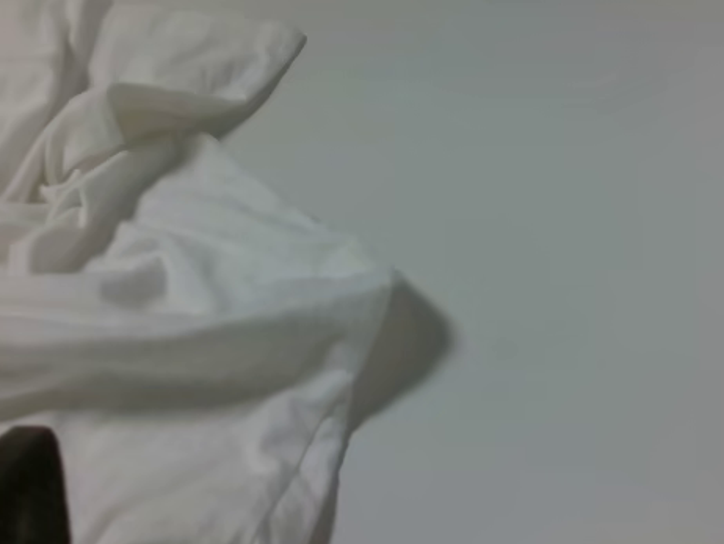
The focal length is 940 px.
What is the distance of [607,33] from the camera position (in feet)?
1.906

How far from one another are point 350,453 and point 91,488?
104mm

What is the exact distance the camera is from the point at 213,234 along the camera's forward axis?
46.9 cm

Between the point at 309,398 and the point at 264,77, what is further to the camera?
the point at 264,77

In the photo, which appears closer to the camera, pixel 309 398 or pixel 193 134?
pixel 309 398

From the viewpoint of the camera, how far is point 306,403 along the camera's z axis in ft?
1.297

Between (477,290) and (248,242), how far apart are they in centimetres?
11.5

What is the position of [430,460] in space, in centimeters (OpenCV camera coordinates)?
(2.9, 8.0, 40.2)

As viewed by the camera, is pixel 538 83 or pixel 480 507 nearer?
pixel 480 507

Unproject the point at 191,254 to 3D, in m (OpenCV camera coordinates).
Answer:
(-0.082, -0.008, 0.458)

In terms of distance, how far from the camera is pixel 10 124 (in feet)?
1.863

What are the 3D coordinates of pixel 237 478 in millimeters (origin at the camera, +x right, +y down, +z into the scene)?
(-50, 83, 386)

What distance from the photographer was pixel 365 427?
1.347 feet

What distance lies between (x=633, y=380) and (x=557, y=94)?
0.201 metres

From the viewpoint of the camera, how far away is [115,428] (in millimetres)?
392

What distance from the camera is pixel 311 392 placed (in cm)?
39.5

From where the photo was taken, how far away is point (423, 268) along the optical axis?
0.472 m

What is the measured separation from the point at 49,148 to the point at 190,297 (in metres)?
0.151

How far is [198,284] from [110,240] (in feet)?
0.228

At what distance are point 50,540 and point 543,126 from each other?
17.87 inches

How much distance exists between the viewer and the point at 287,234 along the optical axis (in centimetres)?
45.9
